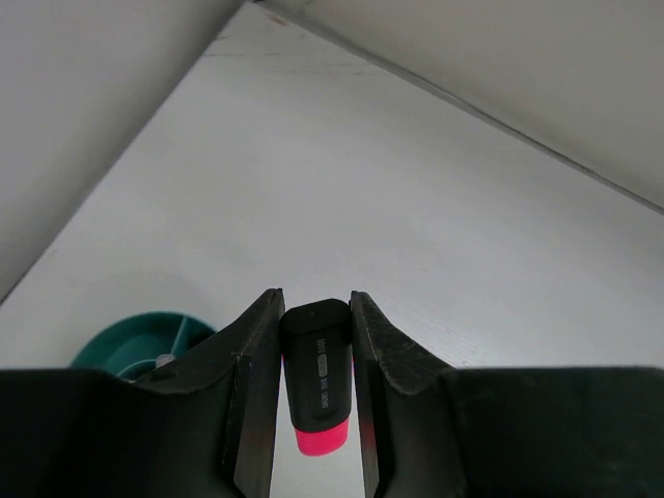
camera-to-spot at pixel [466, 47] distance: 56.5 cm
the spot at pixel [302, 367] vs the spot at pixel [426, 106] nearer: the spot at pixel [302, 367]
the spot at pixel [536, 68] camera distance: 54.7 cm
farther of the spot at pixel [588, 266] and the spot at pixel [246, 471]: the spot at pixel [588, 266]
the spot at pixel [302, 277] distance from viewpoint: 48.4 cm
